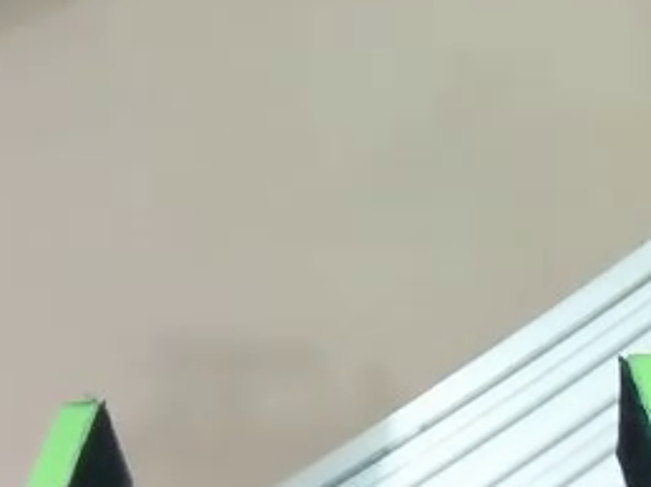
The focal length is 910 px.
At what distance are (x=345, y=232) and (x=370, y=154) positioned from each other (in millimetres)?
46

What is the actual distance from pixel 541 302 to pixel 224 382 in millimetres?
180

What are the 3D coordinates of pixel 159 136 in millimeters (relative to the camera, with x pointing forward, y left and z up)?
(495, 92, 58)

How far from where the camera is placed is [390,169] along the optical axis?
503 millimetres

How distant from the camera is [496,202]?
0.506 meters

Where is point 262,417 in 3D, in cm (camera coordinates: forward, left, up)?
(48.5, 3.4, -9.4)

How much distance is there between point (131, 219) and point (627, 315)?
0.369 meters

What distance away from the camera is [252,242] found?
1.621 ft

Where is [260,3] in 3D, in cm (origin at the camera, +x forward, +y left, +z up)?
(50.7, 3.8, 13.6)

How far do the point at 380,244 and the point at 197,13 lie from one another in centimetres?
16.6

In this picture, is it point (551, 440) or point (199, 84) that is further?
point (551, 440)

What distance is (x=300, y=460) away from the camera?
1.587 ft

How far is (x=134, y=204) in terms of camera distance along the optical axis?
491 millimetres

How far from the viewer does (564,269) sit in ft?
1.656

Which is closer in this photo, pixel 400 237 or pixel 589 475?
pixel 400 237

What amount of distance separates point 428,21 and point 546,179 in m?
0.114

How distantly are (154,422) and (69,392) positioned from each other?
0.161ft

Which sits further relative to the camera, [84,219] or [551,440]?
[551,440]

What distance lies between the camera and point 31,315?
48.1cm

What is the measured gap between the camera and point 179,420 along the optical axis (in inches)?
18.96

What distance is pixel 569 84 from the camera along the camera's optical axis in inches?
20.32
